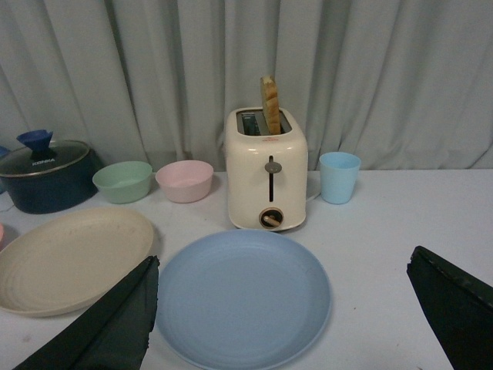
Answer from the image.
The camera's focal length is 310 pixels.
Query: What side-to-side motion aligns the claw with the light blue plate located at (242, 297) in mm? Leave out the unit. Positive means right.
Result: -15
Query: Say the depth of the light blue plate located at (242, 297). (in mm) Leave out the unit.
Result: 405
Query: In the robot's wrist image, does the tool tip move up or down to aim at the light blue plate located at (242, 297)?
Result: down
